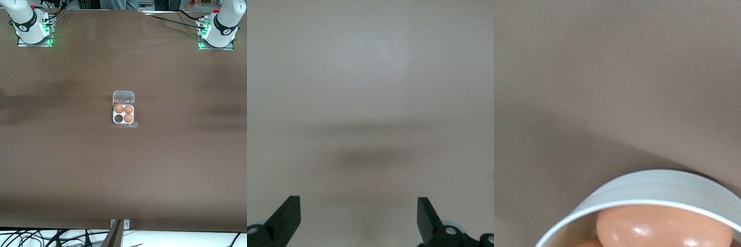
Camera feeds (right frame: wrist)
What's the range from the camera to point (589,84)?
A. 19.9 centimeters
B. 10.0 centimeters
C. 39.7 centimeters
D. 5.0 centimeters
A.

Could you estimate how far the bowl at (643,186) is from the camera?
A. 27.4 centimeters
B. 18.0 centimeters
B.

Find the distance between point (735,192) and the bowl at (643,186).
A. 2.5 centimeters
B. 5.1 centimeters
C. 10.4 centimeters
B.

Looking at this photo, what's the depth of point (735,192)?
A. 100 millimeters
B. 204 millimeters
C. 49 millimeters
B.

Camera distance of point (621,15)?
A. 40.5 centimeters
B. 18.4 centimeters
B.

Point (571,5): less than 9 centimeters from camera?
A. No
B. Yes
A.

